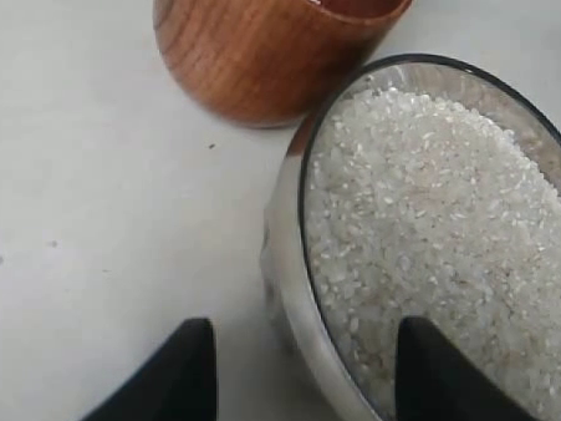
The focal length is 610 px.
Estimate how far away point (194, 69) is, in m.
0.20
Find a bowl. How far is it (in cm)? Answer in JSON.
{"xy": [249, 47], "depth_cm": 18.5}
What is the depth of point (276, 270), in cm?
16.5
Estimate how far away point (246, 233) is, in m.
0.23
